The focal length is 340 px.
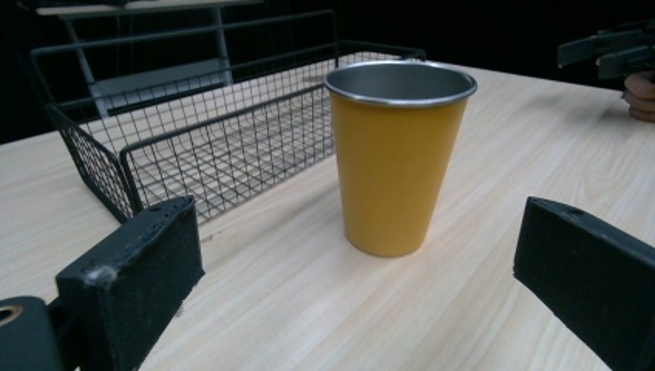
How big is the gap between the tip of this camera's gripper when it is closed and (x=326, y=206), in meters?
0.165

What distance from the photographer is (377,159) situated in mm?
181

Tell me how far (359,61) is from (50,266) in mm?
642

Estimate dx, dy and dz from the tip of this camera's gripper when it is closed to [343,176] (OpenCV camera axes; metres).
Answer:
(0.000, -0.011, 0.095)

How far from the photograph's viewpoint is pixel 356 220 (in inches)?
8.63

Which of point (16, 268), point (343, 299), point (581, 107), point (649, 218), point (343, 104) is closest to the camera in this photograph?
point (343, 104)

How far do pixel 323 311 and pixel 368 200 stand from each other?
7.0cm

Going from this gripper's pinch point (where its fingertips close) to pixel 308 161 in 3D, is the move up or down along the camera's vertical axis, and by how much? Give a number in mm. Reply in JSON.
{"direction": "up", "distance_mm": 30}

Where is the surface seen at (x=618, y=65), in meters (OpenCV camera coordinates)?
(0.300, -0.122, 0.340)

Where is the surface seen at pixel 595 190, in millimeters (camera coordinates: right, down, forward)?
(232, 5, 286)

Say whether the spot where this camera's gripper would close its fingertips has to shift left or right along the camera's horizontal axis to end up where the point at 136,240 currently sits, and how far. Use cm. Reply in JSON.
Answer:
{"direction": "left", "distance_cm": 4.6}

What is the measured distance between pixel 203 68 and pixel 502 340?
7.178 ft

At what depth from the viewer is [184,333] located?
0.182 m

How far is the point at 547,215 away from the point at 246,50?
2744 mm

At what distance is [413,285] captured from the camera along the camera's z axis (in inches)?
8.09

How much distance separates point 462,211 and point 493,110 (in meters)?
0.253

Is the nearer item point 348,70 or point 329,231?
point 348,70

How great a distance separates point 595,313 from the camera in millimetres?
68

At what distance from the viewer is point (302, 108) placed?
468 mm

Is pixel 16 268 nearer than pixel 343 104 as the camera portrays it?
No

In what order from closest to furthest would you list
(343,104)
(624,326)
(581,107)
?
(624,326)
(343,104)
(581,107)

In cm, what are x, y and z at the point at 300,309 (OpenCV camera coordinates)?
(-1.5, 7.2, 19.3)

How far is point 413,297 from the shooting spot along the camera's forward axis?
0.650 feet

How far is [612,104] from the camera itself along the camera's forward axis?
461 millimetres

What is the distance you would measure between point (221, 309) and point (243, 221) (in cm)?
8.2

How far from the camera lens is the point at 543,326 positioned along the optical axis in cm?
17.9
